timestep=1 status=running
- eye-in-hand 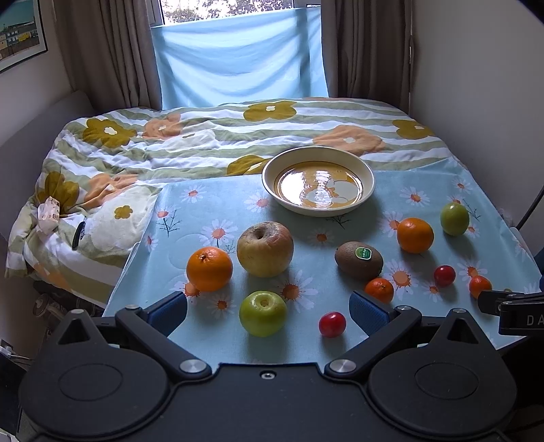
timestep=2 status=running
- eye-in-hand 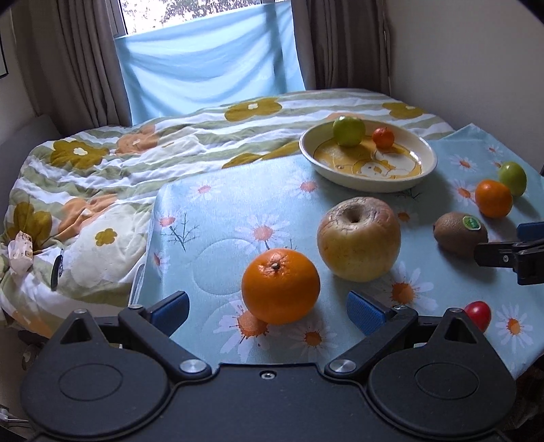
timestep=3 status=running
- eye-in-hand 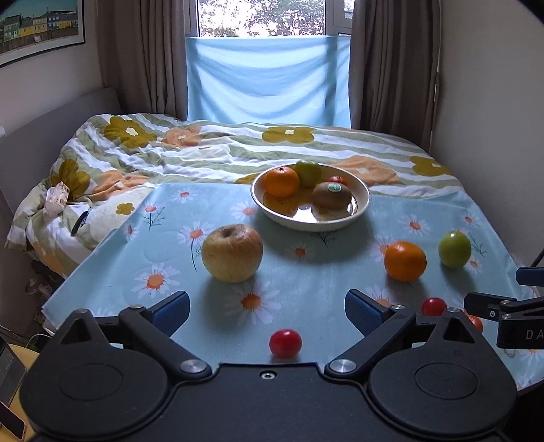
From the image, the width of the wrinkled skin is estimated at 7 cm.
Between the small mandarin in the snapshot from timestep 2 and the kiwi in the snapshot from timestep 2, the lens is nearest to the kiwi.
